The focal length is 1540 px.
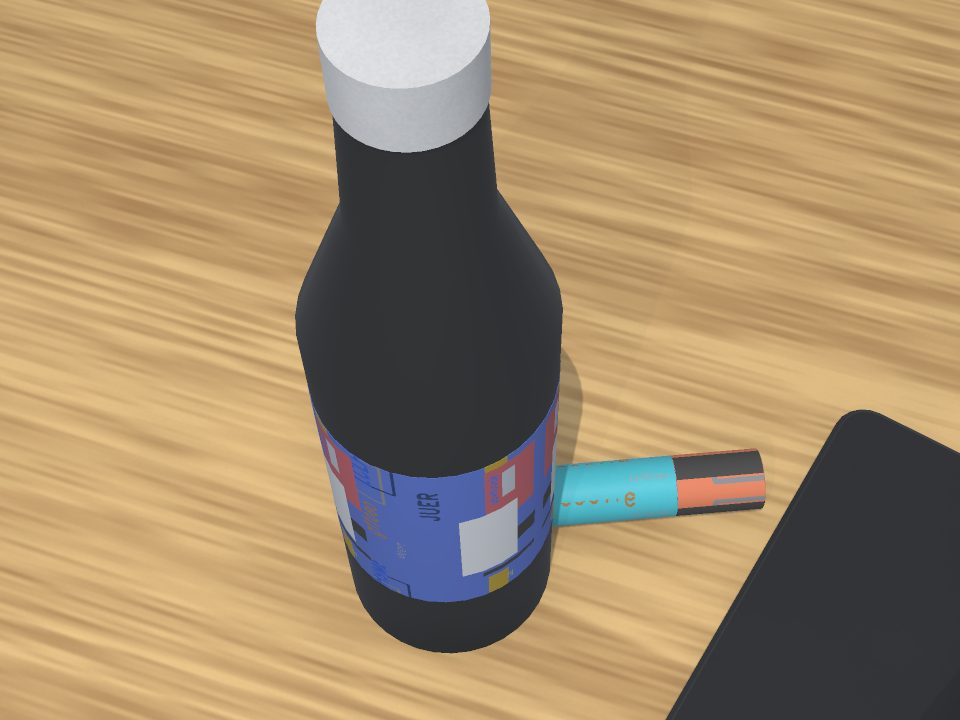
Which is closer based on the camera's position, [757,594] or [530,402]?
[530,402]

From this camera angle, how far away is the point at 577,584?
45.8 cm

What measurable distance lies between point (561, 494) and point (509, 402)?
0.418ft

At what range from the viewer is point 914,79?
0.554m

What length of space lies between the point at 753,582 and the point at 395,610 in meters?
0.105

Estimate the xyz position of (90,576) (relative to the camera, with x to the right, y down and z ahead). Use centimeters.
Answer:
(-11.7, 6.5, 46.2)

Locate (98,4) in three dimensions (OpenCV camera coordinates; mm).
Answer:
(-144, -134, 581)

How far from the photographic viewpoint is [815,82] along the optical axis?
1.819 ft

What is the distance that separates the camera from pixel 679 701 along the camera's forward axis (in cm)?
43.1

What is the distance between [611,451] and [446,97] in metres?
0.235

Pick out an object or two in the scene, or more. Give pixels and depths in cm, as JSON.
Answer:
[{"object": "battery", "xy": [658, 487], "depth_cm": 45.4}]

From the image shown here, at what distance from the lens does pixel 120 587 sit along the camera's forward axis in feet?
1.509

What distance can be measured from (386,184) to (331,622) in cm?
20.6

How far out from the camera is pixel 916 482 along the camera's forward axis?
1.520 feet

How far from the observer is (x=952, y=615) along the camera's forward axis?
442mm

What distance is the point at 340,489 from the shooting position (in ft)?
1.253

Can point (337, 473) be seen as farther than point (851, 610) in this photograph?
No

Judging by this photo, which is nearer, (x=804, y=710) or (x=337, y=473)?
(x=337, y=473)
